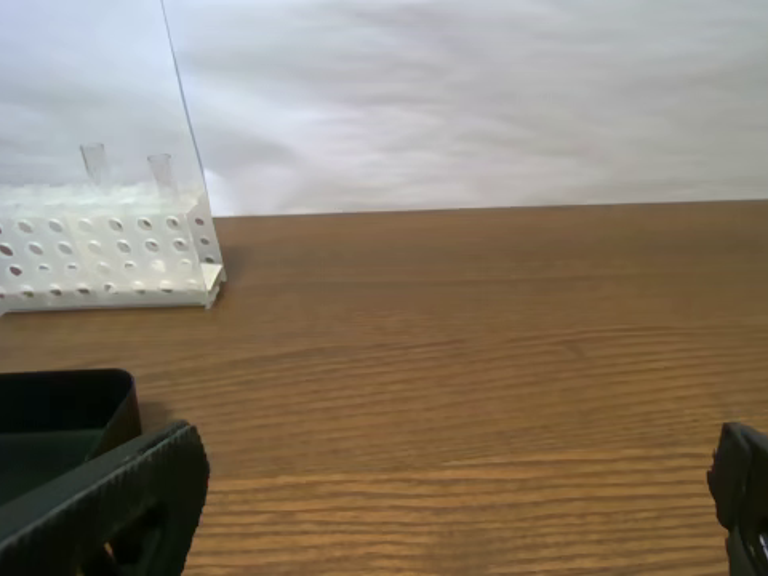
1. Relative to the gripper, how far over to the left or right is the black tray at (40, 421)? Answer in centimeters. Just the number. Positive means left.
26.4
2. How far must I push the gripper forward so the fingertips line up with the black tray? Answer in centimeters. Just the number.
13.4
